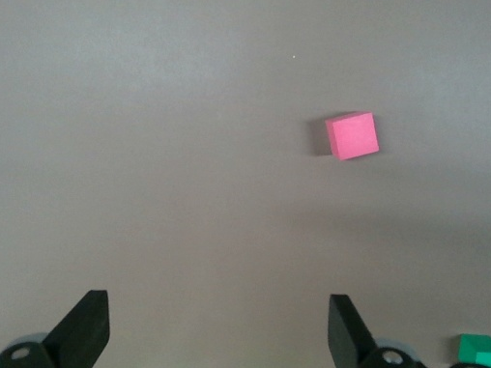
(1) How would the gripper need to translate, in its own coordinates, for its tips to touch the pink-red cube (centimetres)? Format: JSON Use signs: + is right and down and forward.
Solution: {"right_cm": 17.3, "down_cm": -8.5, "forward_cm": 40.2}
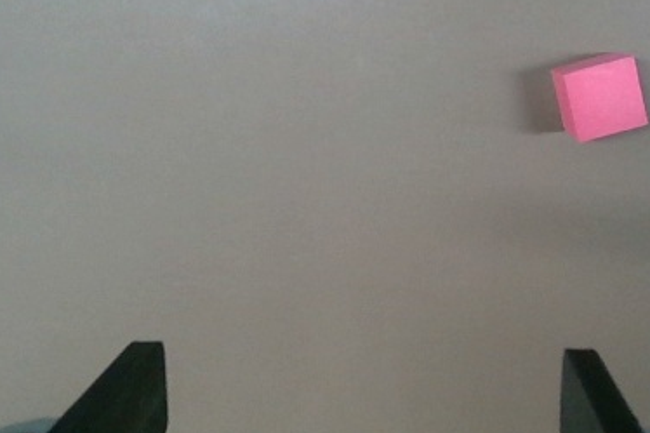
(2) How would the gripper need to translate, in its own coordinates, for its tips to touch the pink-red cube (centimetres)? Format: JSON Count right and down and forward as positive.
Solution: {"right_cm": 17.0, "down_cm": -5.6, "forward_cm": 39.9}
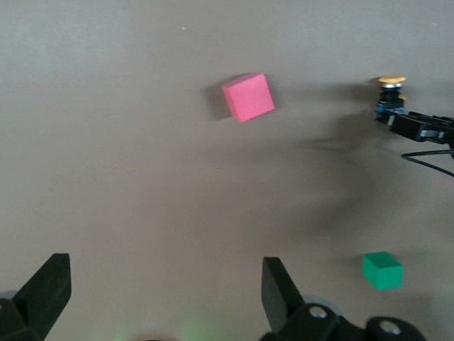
(3) How would the gripper need to translate, in its own coordinates, for its tips to touch the pink-red cube (centimetres)? Format: JSON Positive means right and down and forward.
Solution: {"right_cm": 10.4, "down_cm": -12.2, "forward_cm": 35.9}
